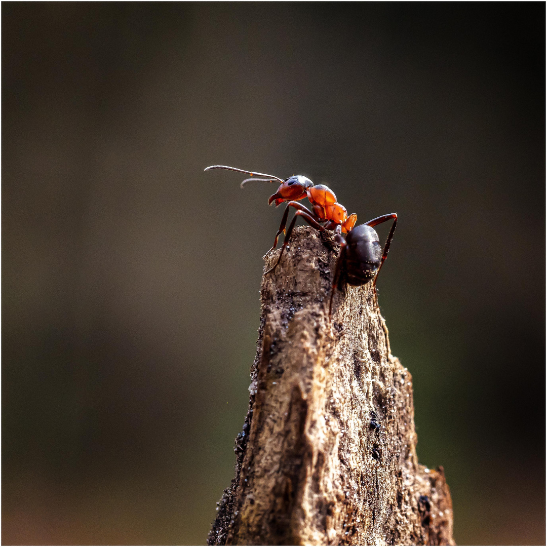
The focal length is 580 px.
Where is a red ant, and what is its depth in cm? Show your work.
Position in the image: (327, 218)
Endpoints: (212, 165), (382, 264)
Span in pixels = sqrt((382 - 212)**2 + (264 - 165)**2) = 197 px
True span ~ 1.2 cm
Distance from the camera = focal length * true span / span in pixels = 580 * 1.2 / 197 = 3.5 cm
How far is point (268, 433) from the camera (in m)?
0.028
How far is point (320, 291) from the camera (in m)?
0.031
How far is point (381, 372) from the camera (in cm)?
3.4
